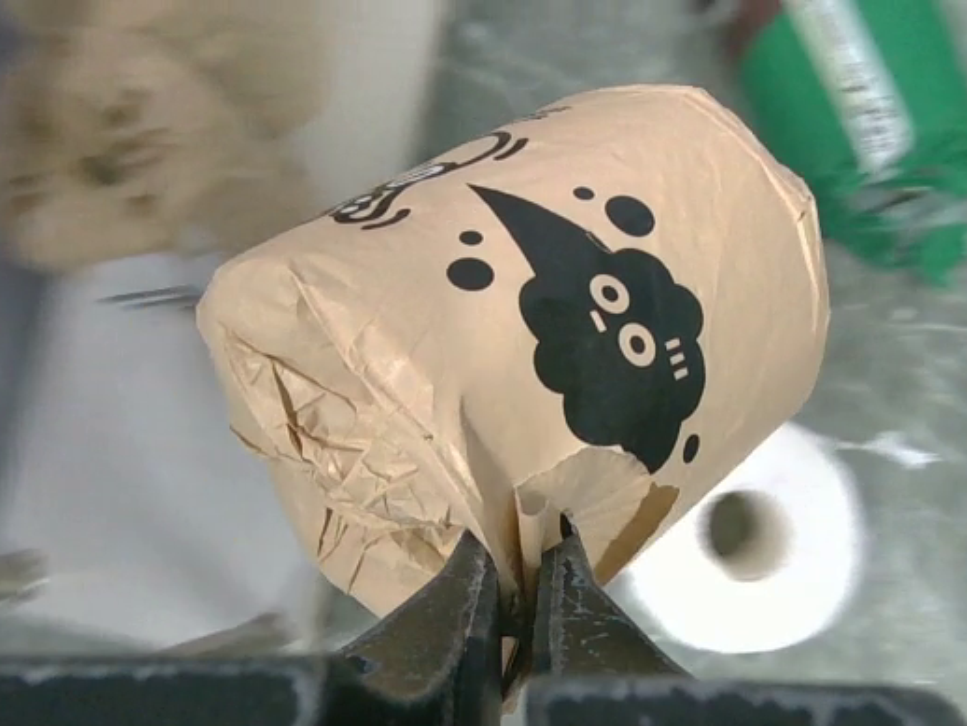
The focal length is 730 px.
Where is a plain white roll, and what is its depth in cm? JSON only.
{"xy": [704, 607], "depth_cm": 32.8}
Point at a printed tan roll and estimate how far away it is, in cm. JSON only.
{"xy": [568, 318], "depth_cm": 12.1}
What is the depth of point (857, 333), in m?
0.440
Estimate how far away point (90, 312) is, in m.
0.430
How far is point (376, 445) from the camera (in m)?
0.117
